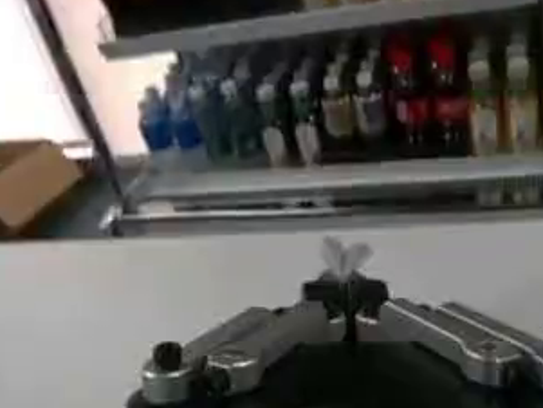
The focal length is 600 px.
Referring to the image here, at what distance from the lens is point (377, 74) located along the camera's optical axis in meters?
1.148

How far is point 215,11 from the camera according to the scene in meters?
1.176

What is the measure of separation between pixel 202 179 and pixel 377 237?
99.7 cm

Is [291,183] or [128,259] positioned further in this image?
[291,183]

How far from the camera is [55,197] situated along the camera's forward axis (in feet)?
7.038

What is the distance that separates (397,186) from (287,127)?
27.1 cm

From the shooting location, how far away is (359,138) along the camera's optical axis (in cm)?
120.3

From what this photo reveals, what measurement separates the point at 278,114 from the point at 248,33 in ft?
0.598

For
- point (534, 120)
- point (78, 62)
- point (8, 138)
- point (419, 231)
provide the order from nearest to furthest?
point (419, 231) → point (534, 120) → point (78, 62) → point (8, 138)

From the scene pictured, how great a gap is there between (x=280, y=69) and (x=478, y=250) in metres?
1.009

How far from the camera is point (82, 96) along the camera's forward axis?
1.268m

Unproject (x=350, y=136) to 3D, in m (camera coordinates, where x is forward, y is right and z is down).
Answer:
(1.199, 0.163, -0.137)

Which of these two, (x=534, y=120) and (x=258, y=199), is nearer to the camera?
(x=534, y=120)

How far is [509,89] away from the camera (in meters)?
1.050

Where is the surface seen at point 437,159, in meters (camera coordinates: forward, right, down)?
(1.154, 0.329, -0.087)

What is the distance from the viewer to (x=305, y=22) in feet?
3.582

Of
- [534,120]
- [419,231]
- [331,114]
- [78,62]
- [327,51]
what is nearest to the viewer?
[419,231]

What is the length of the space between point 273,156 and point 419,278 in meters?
0.954

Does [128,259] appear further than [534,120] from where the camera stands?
No

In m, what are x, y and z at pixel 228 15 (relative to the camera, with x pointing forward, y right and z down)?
(1.158, -0.083, -0.367)

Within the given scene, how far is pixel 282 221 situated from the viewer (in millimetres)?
1272

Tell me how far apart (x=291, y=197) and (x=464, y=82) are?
419mm

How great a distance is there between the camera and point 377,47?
122.8cm
